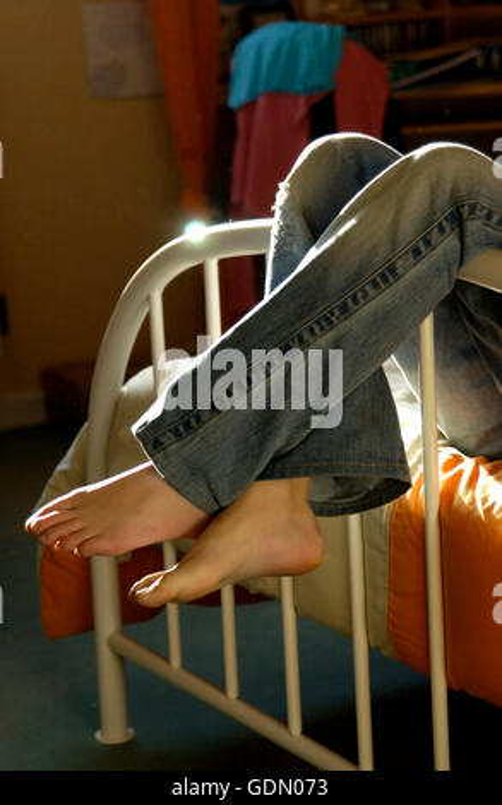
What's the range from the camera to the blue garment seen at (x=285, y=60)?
4.00 meters.
